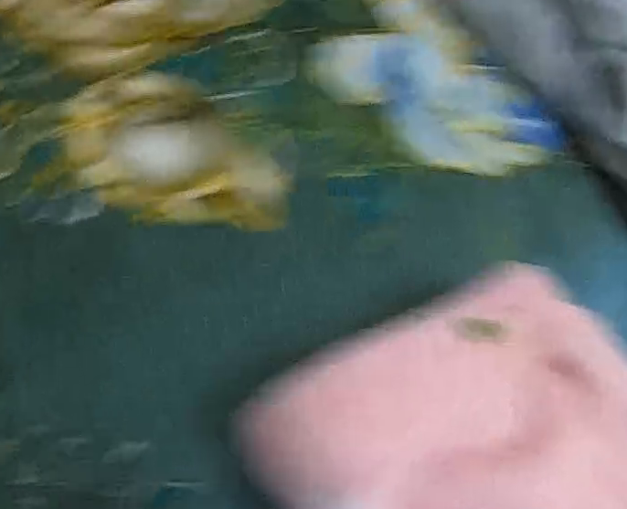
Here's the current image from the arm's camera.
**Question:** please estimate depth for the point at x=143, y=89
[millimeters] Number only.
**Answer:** 262

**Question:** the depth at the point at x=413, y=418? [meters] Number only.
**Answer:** 0.182

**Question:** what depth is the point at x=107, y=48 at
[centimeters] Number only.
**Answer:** 26.8

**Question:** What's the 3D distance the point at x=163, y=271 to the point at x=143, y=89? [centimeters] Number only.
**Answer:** 10.4

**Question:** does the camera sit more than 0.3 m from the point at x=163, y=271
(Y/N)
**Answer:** N.

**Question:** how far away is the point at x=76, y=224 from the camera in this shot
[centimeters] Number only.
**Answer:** 21.6

